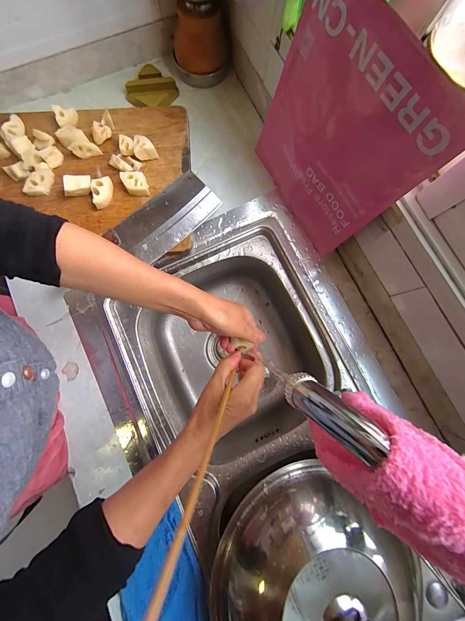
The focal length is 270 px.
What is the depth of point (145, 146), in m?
0.50
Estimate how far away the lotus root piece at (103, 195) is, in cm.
49.4
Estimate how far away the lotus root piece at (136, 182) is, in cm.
49.7
